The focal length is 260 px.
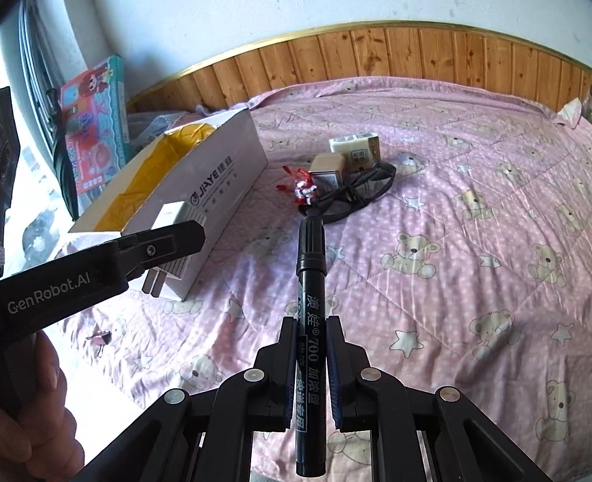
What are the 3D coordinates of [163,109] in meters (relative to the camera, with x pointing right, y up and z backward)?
(-0.550, 0.549, -0.873)

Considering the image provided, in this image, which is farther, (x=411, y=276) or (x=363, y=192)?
(x=363, y=192)

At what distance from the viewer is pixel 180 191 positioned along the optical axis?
288 millimetres

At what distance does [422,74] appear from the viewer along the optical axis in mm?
550

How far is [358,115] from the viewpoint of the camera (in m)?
0.555

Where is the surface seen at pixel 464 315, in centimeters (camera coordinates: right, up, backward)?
(15.5, -6.7, -19.6)

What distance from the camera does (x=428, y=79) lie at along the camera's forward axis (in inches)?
21.81

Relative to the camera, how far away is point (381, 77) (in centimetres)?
59.5

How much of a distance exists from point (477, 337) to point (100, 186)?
1098mm

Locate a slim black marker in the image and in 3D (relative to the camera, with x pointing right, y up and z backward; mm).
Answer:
[309, 314], at (6, -33, -115)

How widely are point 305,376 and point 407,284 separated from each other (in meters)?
0.176

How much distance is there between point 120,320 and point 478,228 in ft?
1.623

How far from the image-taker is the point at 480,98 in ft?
1.643

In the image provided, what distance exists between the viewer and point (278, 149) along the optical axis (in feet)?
1.698

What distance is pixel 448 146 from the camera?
0.388m

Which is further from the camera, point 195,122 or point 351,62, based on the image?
point 351,62

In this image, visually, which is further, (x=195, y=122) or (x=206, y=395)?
(x=195, y=122)

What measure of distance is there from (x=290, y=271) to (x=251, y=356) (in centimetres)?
10.3
